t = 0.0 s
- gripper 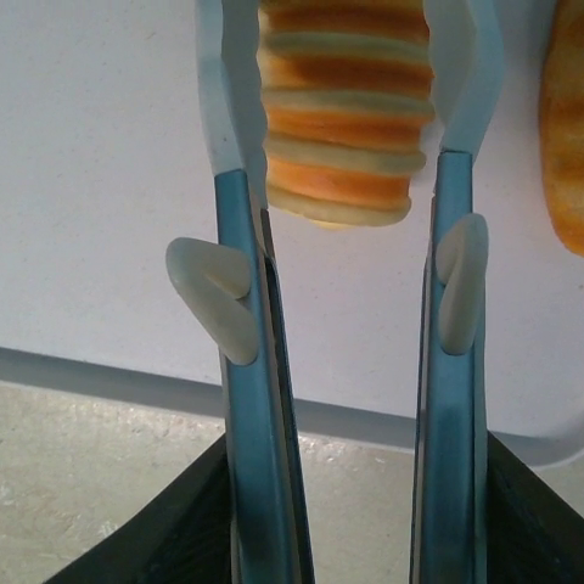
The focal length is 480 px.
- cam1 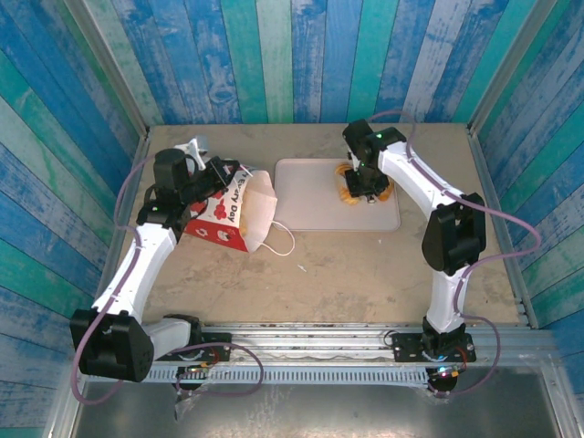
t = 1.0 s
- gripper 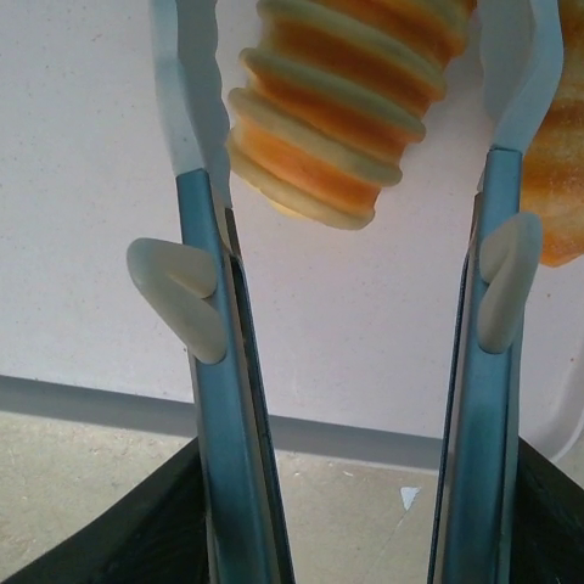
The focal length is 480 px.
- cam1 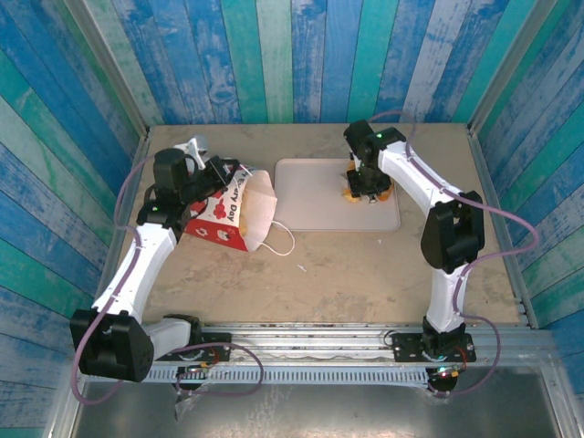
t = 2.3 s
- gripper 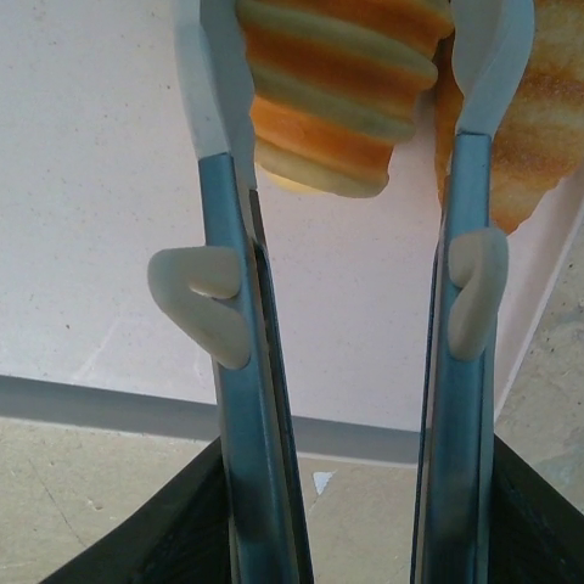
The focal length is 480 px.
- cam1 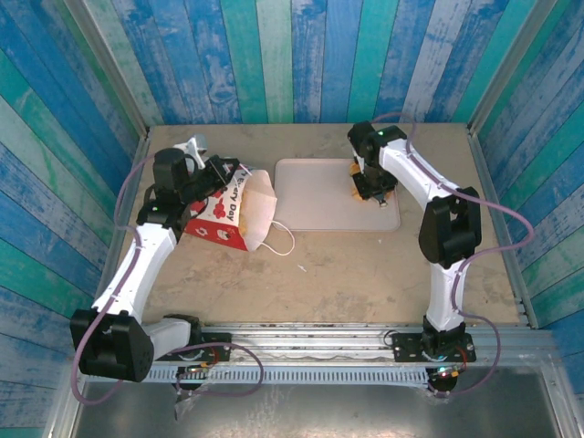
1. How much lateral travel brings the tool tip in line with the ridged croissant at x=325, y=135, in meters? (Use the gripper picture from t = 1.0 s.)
left by 0.009 metres
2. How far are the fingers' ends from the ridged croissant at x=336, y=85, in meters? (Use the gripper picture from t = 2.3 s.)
0.091 metres
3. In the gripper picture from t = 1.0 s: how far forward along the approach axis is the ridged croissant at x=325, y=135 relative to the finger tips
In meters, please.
0.071 metres
